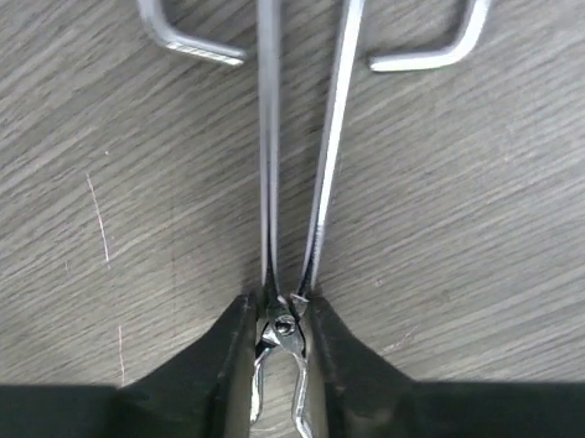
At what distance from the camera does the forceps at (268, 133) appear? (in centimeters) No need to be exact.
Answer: 12 cm
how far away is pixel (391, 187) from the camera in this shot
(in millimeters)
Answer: 129 mm
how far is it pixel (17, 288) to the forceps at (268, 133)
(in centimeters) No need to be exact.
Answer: 10 cm
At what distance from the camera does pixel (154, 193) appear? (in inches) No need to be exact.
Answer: 5 in
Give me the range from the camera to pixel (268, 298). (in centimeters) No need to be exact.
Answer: 14 cm
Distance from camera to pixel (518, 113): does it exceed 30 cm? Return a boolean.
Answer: false
